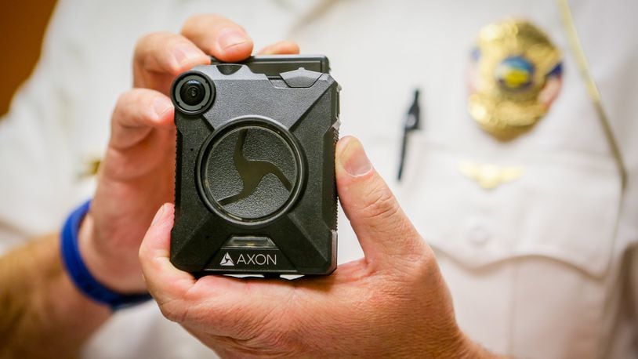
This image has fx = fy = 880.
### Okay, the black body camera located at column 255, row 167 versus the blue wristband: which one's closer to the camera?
the black body camera

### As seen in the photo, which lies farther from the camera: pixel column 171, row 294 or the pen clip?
the pen clip

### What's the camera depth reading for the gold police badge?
46.1 centimeters

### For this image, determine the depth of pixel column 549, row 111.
46.7 centimeters

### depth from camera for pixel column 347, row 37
50.7 centimeters

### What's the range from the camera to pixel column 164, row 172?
46.1 centimeters

